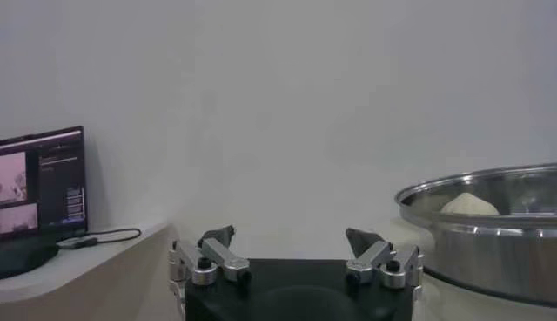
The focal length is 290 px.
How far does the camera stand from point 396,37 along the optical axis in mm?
639

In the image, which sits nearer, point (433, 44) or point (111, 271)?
point (433, 44)

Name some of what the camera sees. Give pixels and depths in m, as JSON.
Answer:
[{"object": "screen", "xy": [39, 192], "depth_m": 0.678}]

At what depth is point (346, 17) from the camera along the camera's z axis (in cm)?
65.0

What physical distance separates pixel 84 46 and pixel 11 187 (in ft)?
1.267

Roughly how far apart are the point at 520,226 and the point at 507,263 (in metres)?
0.036

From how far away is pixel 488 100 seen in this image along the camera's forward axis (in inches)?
24.13

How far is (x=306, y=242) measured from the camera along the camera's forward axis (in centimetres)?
66.6

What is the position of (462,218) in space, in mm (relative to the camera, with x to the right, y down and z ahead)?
(177, 55, 275)

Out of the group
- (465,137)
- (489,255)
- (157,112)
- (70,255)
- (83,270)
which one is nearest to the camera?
(489,255)

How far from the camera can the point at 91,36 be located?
27.98 inches

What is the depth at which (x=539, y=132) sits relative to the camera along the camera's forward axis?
598mm

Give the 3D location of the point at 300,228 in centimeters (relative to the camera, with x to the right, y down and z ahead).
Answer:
(4.8, 15.6, 66.7)

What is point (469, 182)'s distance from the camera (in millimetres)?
465

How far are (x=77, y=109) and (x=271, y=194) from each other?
1.759 ft

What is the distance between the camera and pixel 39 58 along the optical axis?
72.3 cm

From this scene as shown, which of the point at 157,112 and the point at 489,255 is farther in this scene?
the point at 157,112

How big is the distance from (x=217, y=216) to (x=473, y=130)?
609 mm
